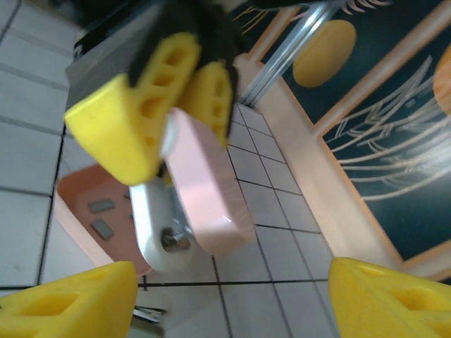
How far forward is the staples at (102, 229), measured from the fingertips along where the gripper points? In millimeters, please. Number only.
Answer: 180
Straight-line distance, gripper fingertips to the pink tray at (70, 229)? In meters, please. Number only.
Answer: 0.242
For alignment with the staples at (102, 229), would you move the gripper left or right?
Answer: left
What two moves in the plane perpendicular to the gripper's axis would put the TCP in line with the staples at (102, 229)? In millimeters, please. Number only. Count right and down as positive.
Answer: (-140, 123)
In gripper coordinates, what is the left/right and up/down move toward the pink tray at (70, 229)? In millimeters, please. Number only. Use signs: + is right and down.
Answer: (-157, 102)
